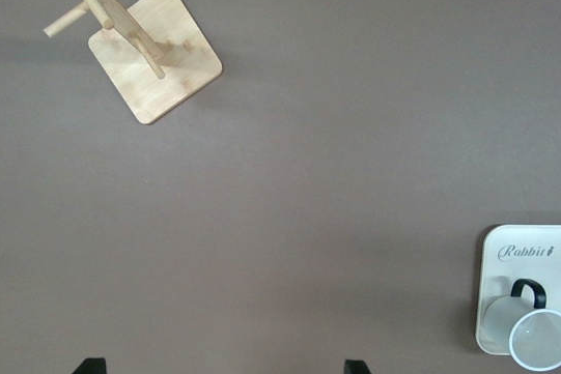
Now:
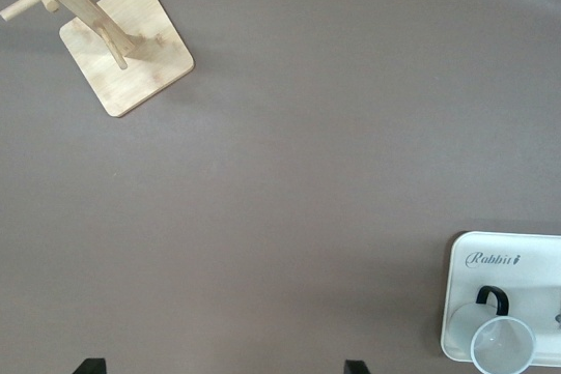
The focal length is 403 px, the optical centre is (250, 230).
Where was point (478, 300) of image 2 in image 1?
[513, 294]
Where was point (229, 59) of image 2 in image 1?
[257, 62]
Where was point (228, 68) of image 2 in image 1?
[256, 71]
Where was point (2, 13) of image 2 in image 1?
[46, 30]
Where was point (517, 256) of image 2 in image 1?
[551, 247]
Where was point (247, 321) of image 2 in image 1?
[282, 321]
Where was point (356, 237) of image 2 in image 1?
[388, 235]
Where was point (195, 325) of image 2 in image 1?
[230, 327]
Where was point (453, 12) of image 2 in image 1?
[481, 6]
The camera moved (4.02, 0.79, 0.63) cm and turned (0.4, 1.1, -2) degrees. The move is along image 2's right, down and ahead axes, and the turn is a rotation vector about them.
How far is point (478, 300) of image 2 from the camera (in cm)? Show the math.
Same point in image 1: (513, 294)
Lens distortion: small
Without the rotation = (513, 294) rotated by (-0.4, -1.1, 2) degrees = (500, 305)
Parallax in x = 500 - 478 = 22 px
Pixels from centre = 500 - 250 = 250 px
Depth = (focal length · move right - pixels from centre · move ahead) / parallax = (403 · 4.02 - 250 · 0.63) / 22 = (1620.06 - 157.5) / 22 = 1462.56 / 22 = 66.5 cm
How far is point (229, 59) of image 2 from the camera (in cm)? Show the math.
Same point in image 1: (257, 62)
Lens distortion: small
Without the rotation = (257, 62) rotated by (-0.4, -1.1, 2) degrees = (255, 66)
Parallax in x = 255 - 229 = 26 px
Pixels from centre = 255 - 250 = 5 px
Depth = (focal length · move right - pixels from centre · move ahead) / parallax = (403 · 4.02 - 5 · 0.63) / 26 = (1620.06 - 3.15) / 26 = 1616.91 / 26 = 62.2 cm
